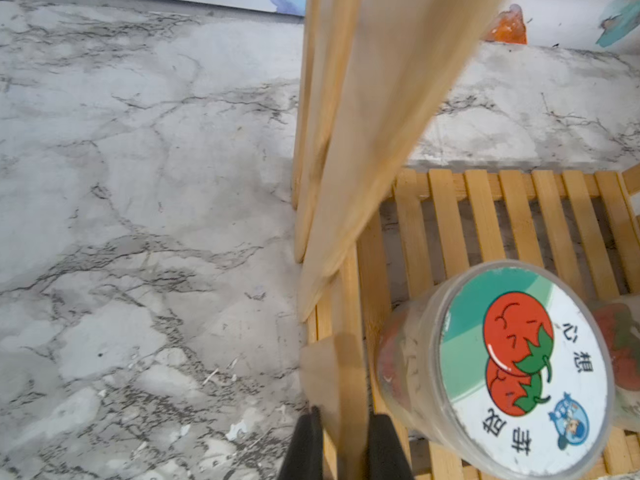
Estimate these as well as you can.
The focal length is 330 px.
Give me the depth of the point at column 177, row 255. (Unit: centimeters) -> 23.1 cm
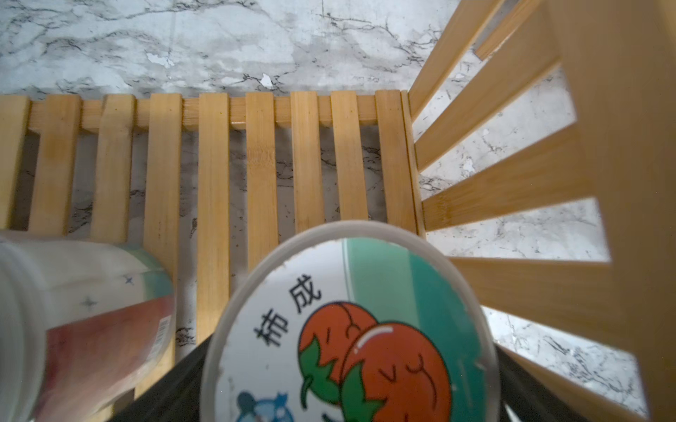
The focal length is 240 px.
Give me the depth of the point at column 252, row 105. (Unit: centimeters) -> 16.9 cm
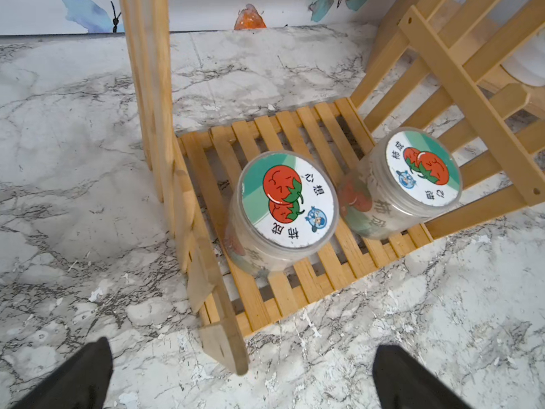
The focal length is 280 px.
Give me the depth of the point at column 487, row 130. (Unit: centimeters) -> 27.7 cm
